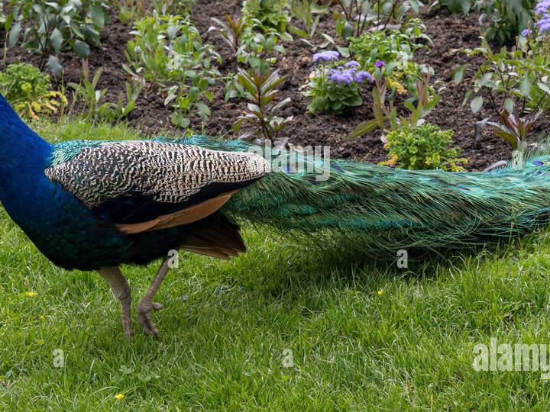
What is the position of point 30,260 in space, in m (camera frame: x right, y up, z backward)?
(-1.22, -0.27, -5.30)

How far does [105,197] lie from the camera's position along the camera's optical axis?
4294mm

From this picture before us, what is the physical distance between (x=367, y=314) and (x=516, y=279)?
0.67 metres

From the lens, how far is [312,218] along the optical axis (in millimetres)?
4741

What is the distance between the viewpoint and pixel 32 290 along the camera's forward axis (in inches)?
200

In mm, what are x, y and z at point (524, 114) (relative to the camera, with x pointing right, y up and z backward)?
(1440, 527, -6102)

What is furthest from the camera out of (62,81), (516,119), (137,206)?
(62,81)

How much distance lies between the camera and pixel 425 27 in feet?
24.4

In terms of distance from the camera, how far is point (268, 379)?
4.30m

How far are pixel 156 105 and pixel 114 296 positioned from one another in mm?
2163

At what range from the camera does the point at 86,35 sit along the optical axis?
23.9ft

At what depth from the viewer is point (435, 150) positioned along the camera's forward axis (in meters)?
5.50

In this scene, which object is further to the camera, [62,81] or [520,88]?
[62,81]

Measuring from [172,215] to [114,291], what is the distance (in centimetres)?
50

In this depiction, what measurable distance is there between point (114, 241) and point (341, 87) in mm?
2491

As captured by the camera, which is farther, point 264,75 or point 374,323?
point 264,75

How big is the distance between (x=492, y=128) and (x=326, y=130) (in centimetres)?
98

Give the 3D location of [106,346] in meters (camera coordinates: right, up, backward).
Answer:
(-0.74, -0.62, -4.67)

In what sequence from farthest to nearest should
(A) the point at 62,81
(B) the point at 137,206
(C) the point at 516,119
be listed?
(A) the point at 62,81 > (C) the point at 516,119 > (B) the point at 137,206

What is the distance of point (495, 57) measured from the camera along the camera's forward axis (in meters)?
6.21

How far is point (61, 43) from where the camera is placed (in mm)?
7029

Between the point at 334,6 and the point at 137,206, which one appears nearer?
the point at 137,206

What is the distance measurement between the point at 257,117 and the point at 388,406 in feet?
8.25
